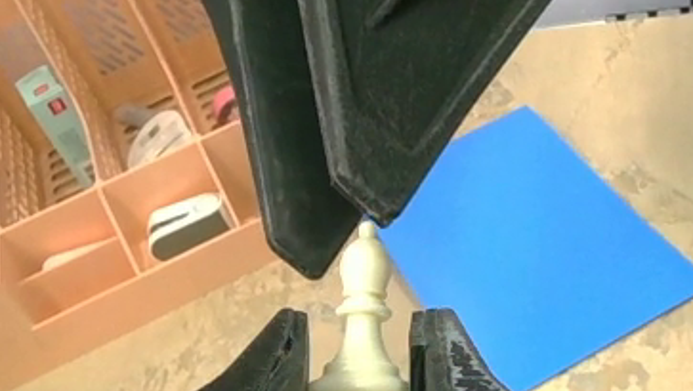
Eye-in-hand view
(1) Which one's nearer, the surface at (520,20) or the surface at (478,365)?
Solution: the surface at (478,365)
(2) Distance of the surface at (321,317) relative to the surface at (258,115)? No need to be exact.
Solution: 425 mm
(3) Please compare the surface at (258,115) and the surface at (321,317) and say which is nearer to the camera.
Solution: the surface at (258,115)
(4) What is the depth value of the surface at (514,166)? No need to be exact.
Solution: 619 mm
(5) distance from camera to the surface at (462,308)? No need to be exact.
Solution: 539 mm
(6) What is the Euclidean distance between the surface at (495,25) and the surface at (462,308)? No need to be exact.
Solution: 396 mm
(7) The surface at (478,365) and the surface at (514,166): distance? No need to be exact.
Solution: 518 mm
